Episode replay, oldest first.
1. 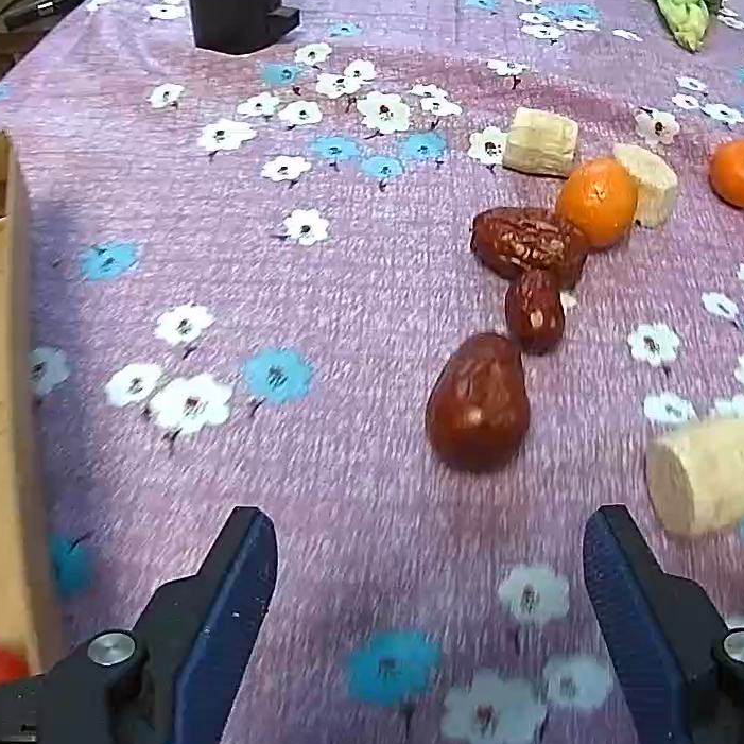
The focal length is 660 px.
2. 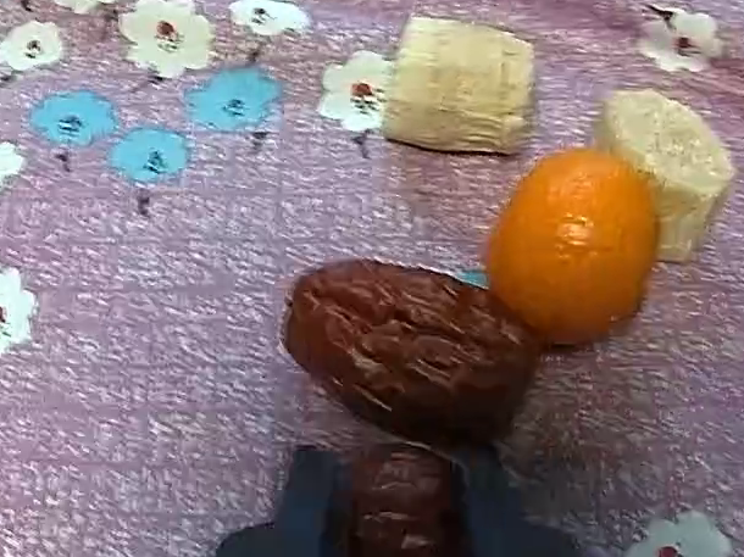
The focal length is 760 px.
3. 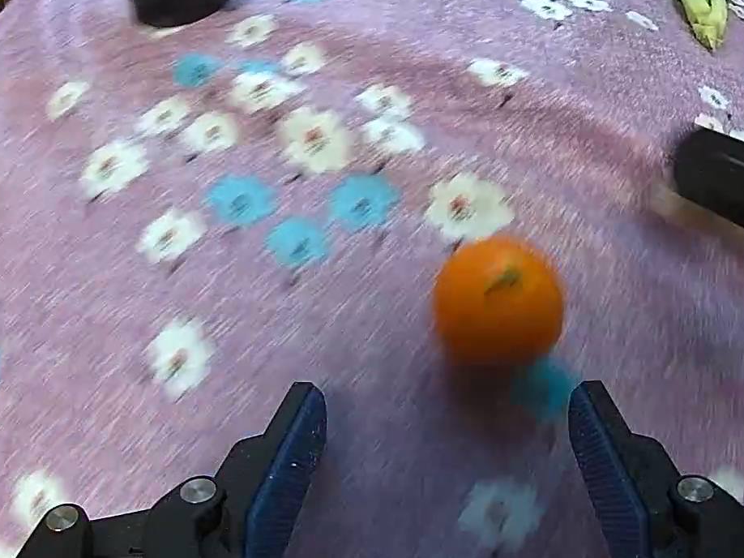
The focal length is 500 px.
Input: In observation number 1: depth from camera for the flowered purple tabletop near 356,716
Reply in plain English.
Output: The depth is 15.0 centimetres.
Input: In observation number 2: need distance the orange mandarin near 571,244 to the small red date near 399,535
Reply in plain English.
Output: roughly 5.6 centimetres
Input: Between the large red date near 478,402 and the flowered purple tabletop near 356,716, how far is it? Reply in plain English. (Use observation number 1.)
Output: Around 9.2 centimetres, point to point.
